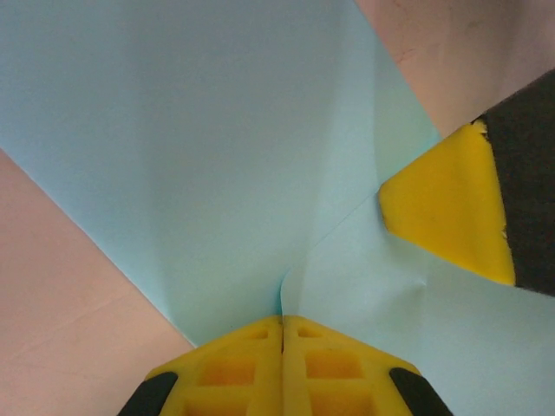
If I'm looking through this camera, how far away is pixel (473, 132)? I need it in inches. 2.7 in or so.
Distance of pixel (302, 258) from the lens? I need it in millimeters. Approximately 98 mm.
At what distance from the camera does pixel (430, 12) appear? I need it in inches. Somewhere near 4.3 in.
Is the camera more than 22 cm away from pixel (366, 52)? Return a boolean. False
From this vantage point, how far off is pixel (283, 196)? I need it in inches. Maybe 3.8 in.
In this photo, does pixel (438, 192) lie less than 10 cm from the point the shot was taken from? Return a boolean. True
